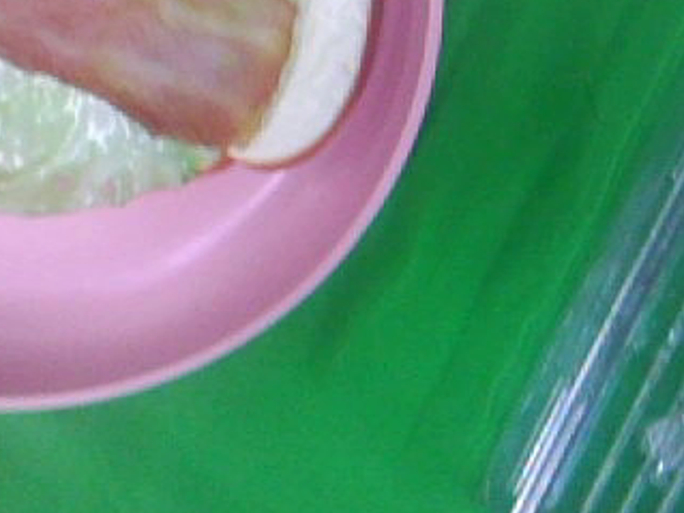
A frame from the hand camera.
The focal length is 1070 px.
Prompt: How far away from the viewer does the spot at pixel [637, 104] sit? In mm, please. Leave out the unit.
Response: 304

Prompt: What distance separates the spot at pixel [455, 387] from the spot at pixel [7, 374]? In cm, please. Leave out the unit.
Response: 12.4

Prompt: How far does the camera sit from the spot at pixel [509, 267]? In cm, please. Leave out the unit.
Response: 30.9

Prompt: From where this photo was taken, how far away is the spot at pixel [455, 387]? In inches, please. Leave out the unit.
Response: 12.4

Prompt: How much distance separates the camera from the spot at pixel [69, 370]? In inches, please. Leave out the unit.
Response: 10.8

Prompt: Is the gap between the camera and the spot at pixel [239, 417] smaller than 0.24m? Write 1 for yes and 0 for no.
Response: 0

